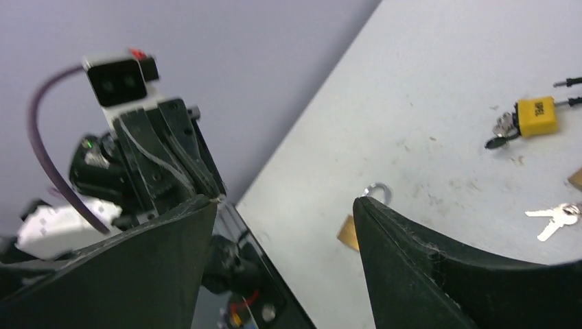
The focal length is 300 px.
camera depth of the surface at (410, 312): 0.085 meters
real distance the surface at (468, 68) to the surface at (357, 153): 0.235 meters
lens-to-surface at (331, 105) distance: 0.729 meters
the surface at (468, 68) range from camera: 0.494 meters
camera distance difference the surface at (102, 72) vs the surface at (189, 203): 0.121 meters
